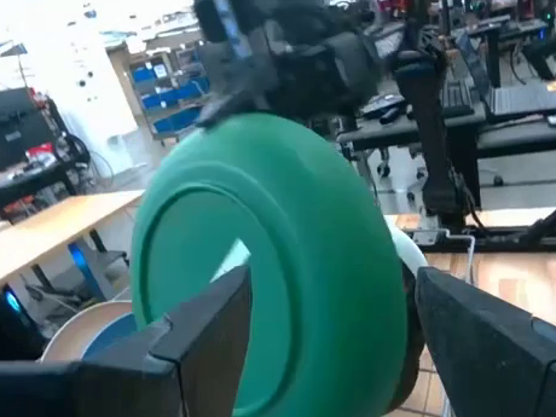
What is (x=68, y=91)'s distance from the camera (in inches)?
193.89

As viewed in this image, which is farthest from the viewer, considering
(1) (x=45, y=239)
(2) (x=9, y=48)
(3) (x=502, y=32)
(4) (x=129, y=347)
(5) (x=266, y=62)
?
(2) (x=9, y=48)

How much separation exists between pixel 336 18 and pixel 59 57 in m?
5.480

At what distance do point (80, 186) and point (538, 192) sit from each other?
3.155 m

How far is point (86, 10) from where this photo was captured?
4.914 meters

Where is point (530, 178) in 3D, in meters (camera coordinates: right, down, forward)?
(1.746, -0.209, 2.605)

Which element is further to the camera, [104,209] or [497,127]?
[104,209]

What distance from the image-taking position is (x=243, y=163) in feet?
0.731

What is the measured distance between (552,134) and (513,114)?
0.178m

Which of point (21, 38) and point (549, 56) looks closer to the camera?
point (549, 56)

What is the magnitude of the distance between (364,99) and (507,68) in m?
4.011

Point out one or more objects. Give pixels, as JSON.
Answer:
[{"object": "green plate", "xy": [271, 235]}]

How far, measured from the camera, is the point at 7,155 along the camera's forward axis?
8.674 ft

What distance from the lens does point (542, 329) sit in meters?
0.067

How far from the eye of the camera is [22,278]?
291.7cm

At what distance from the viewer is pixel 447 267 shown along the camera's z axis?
74.8 centimetres

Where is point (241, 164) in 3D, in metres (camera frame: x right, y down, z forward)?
(-0.020, -0.024, 0.223)

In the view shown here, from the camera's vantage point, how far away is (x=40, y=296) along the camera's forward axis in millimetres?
2951
